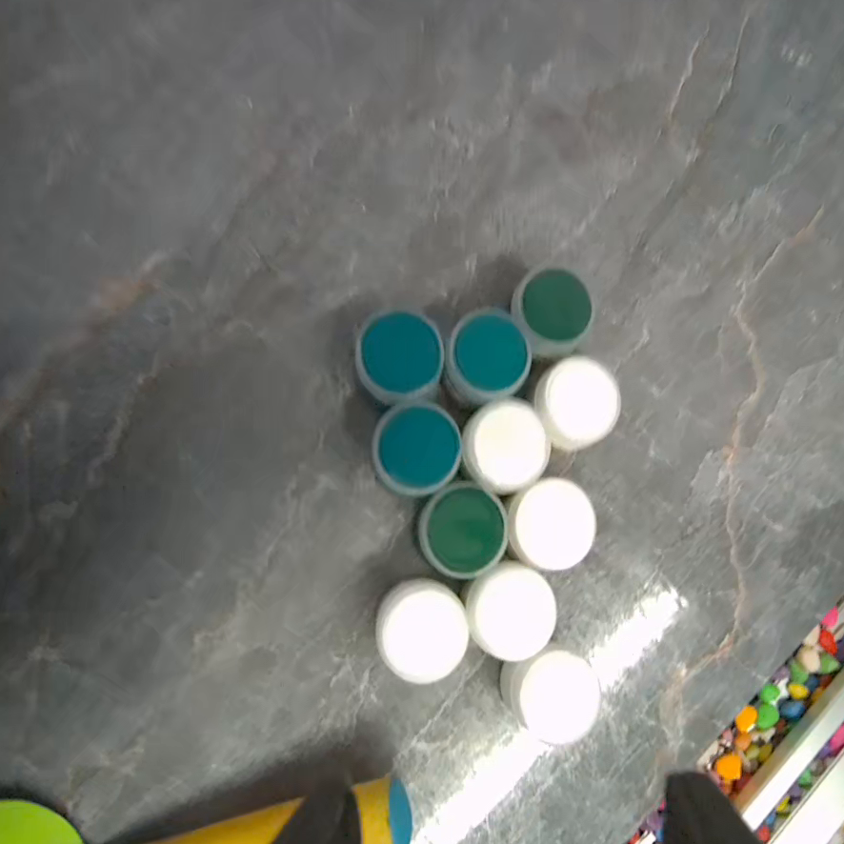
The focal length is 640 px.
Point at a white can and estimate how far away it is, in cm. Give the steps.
Position in the image: (550, 687)
Endpoints: (513, 712), (598, 682)
Span in the image = √((598 - 513)² + (712 - 682)²) = 90 px
Physical span ≈ 3.4 cm
Depth = focal length · physical span / span in the image = 640 · 3.4 / 90 = 24.2 cm
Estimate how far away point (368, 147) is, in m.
0.281
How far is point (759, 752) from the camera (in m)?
0.301
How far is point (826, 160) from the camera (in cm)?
33.3
